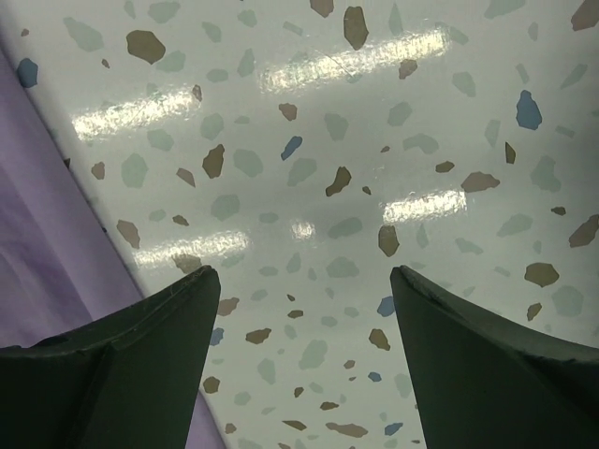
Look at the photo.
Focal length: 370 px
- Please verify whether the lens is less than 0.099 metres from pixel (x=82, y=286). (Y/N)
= N
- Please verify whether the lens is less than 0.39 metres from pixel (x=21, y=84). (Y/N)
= Y
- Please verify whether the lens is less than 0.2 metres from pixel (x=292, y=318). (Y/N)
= N
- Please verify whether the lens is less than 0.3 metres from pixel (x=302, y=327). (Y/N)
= Y
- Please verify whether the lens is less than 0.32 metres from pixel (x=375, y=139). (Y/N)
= Y
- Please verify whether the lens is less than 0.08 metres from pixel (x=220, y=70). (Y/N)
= N
